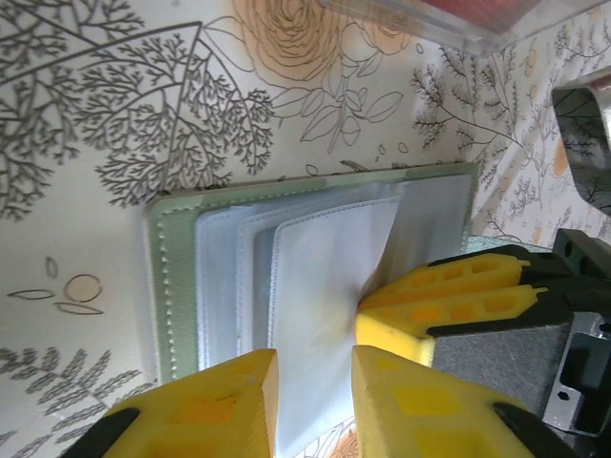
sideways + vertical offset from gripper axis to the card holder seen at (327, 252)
0.5 centimeters right and 0.8 centimeters up
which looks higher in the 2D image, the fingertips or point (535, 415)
the fingertips
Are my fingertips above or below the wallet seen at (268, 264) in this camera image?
below
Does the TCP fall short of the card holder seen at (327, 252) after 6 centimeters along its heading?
no
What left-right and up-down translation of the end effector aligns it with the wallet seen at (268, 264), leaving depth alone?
1.4 centimeters left and 1.2 centimeters up
